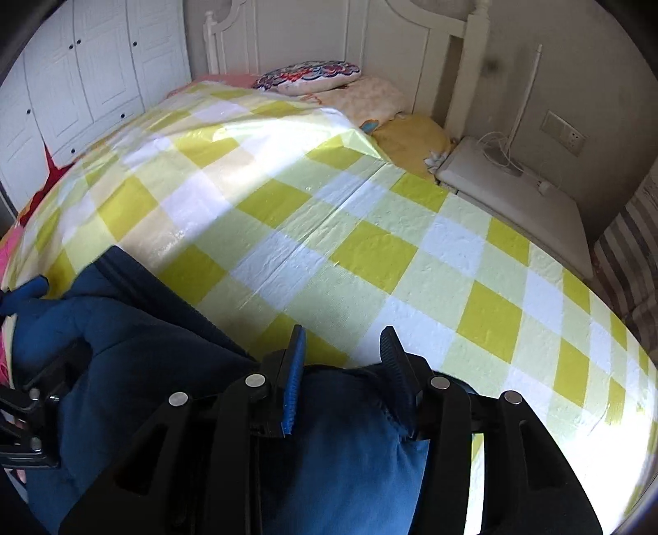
### Report the point-to-point distance between the spot at (450, 339) and the spot at (364, 89).
Options: 1435 mm | 765 mm
765 mm

### The spot at (528, 152) vs the spot at (194, 344), which is nearer the lens?
Options: the spot at (194, 344) | the spot at (528, 152)
the spot at (194, 344)

### How much further from the camera does the spot at (197, 238) appear to be than the spot at (318, 323)?
Options: 82 mm | 34 mm | 22 mm | 53 mm
34 mm

### Who's closer to the camera, the spot at (371, 97) or the spot at (450, 339)?
Options: the spot at (371, 97) | the spot at (450, 339)
the spot at (450, 339)

### I'm checking: the spot at (364, 89) further than 1000 mm from the camera?
Options: No | Yes
No

